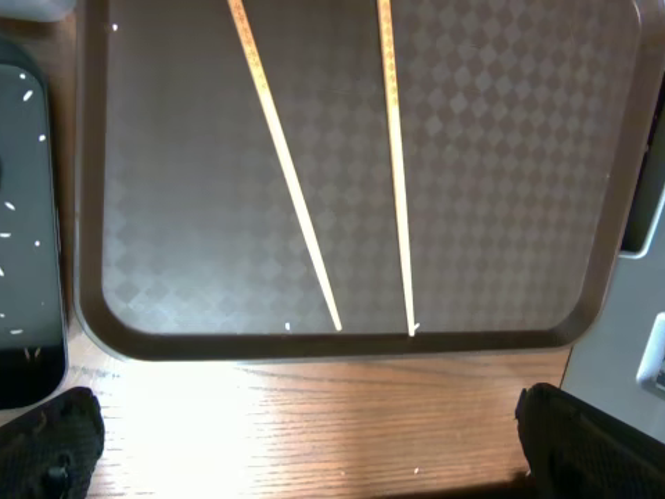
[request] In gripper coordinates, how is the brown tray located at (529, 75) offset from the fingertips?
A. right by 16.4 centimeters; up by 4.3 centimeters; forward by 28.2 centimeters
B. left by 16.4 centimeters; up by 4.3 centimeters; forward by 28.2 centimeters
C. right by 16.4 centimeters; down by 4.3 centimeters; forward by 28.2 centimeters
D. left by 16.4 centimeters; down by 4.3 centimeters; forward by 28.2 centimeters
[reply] A.
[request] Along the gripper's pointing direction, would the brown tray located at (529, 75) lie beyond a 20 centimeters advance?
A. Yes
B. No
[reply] A.
